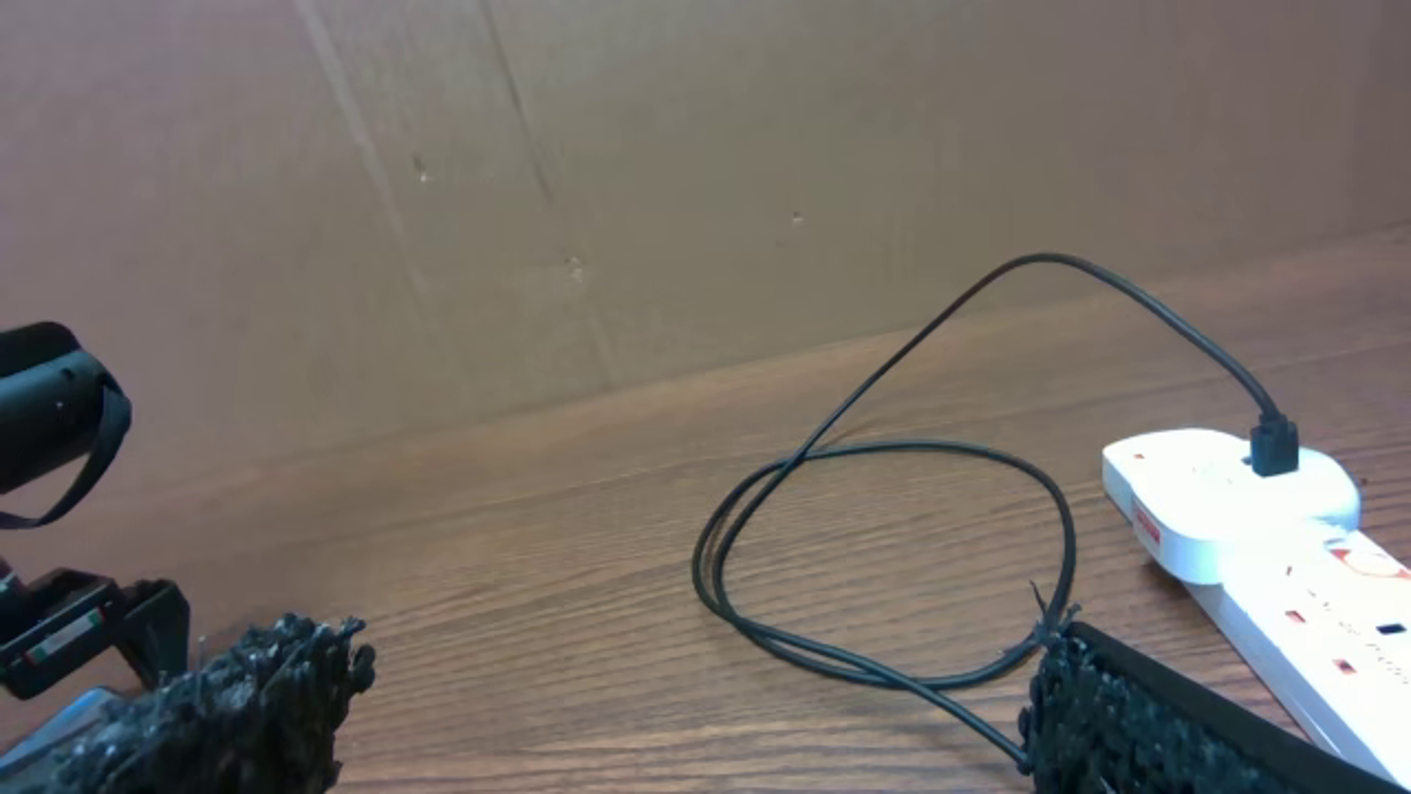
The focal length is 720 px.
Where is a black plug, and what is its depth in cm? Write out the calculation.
Position in the image: (1275, 433)
Edge pixels: (1274, 415), (1274, 475)
Size in pixels = 475 - 415 = 60 px
Real size ≈ 2.3 cm
Depth = focal length · real size / size in pixels = 720 · 2.3 / 60 = 27.6 cm
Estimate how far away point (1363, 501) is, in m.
0.319
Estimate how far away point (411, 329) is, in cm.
65.6
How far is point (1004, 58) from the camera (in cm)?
52.6
